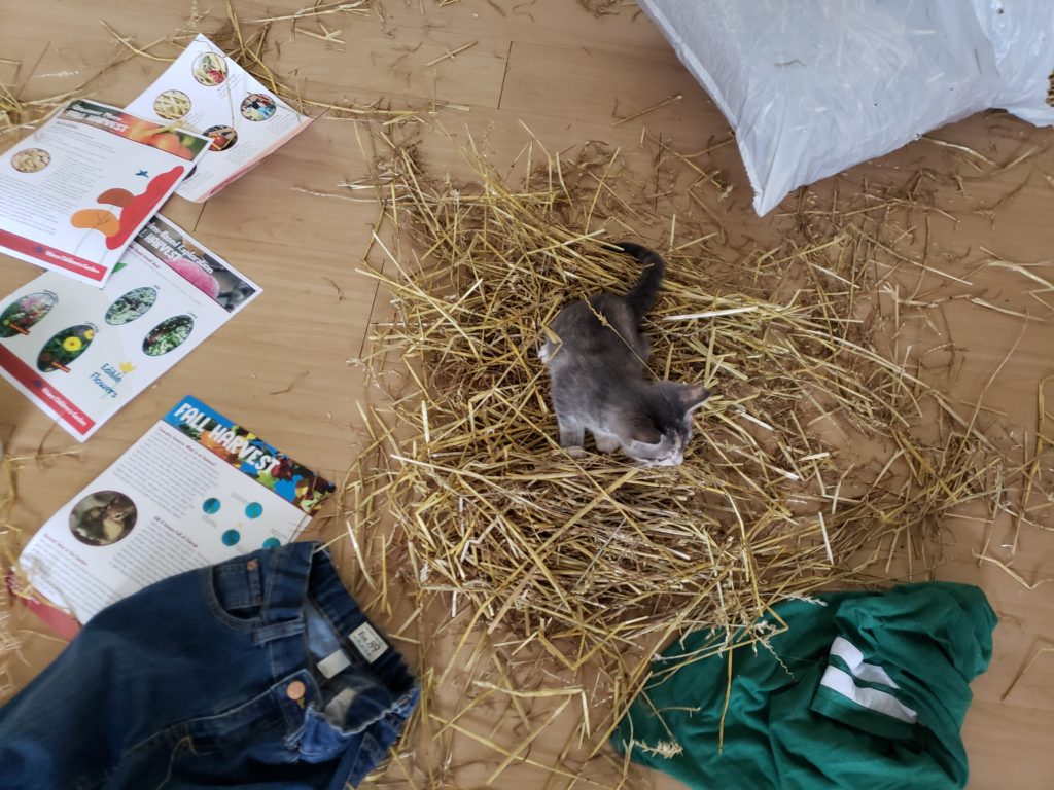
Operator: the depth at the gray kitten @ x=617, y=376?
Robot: 36.0 in.
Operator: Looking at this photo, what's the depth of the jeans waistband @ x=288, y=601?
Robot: 33.8 in.
